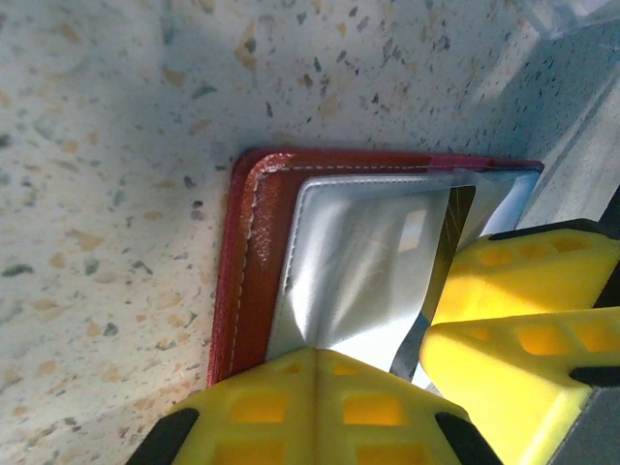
Quick one: depth of pixel (446, 262)?
(A) 13 centimeters (B) 40 centimeters (C) 23 centimeters (D) 72 centimeters
(A)

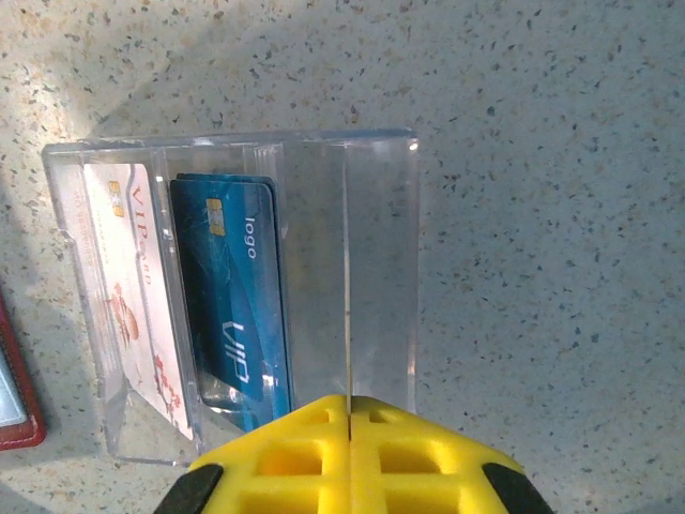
Quick one: depth of pixel (379, 222)?
(A) 10 centimeters (B) 17 centimeters
(B)

